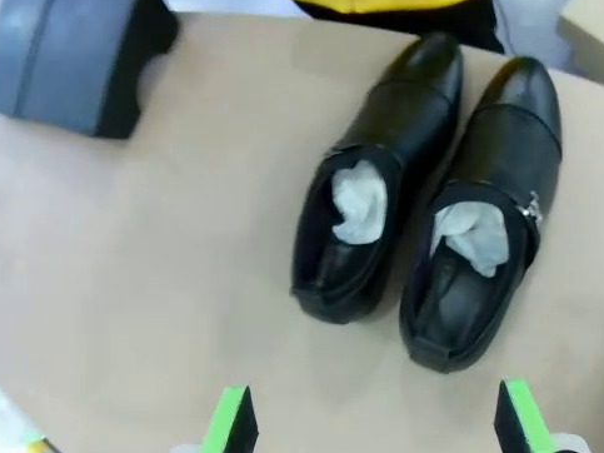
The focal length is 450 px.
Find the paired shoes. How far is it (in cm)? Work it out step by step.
Position in the image: (469, 153)
Endpoints: (331, 147), (539, 238)
Size in the image = √((539 − 331)² + (238 − 147)²) = 227 px
True size ≈ 16.3 cm
Depth = focal length × true size / size in the image = 450 × 16.3 / 227 = 32.3 cm
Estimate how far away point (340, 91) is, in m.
0.426
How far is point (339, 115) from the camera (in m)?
0.423
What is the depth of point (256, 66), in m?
0.456
